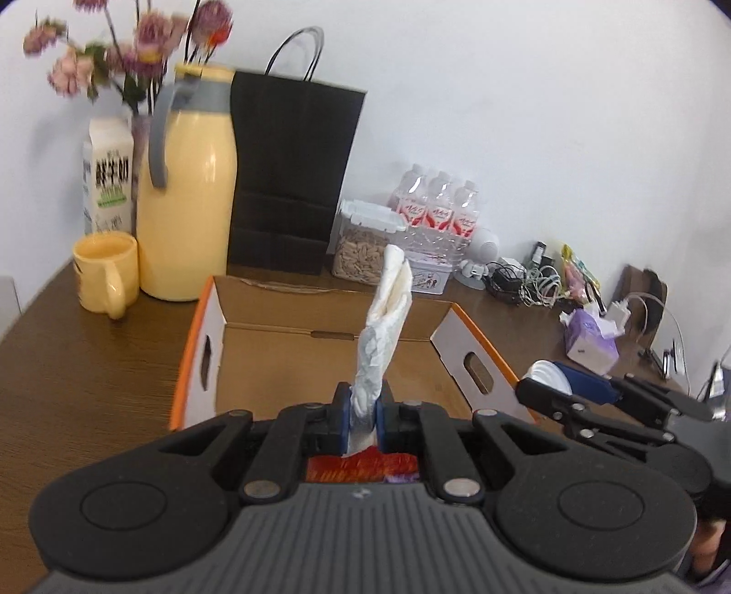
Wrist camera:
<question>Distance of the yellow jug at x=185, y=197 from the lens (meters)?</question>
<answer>approximately 0.356 m</answer>
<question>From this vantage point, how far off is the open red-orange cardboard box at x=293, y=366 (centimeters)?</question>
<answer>approximately 37.9 cm</answer>
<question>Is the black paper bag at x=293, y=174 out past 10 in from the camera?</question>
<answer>yes</answer>
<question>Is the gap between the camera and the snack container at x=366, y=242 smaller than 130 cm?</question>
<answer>yes</answer>
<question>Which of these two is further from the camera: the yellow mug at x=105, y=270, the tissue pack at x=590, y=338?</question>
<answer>the tissue pack</answer>
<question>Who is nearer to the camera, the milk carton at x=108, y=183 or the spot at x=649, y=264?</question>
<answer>the milk carton at x=108, y=183</answer>
